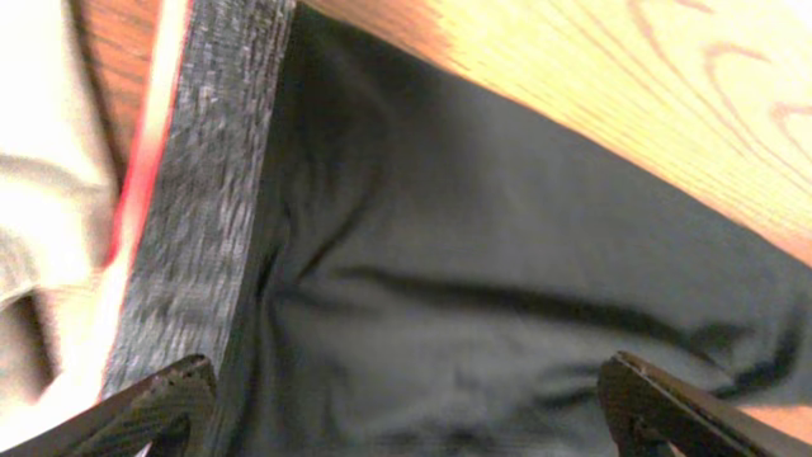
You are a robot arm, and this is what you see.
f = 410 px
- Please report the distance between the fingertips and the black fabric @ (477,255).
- ~137 mm
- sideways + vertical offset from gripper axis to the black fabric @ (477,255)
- right by 38 mm; down by 40 mm
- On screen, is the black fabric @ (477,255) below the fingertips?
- no
